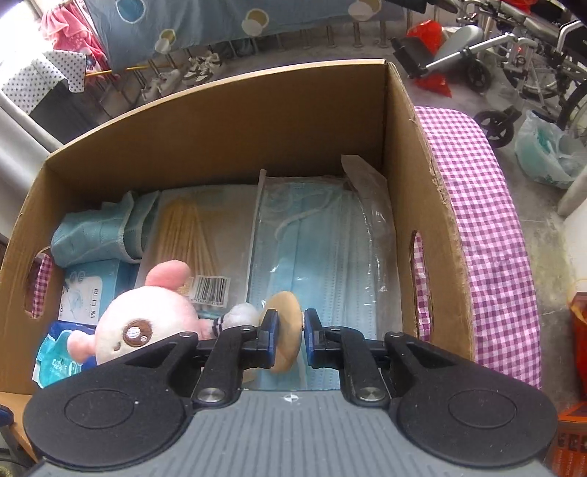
the pink plush toy near (147, 327) depth (from camera) ... 0.148 metres.
shallower of the pink checked cloth near (488, 228) and the tan round puff near (284, 330) ... The tan round puff.
farther one between the spot at pixel (312, 235) and the spot at pixel (288, 111) ... The spot at pixel (312, 235).
the spot at pixel (399, 28) camera range ... 1.011 metres.
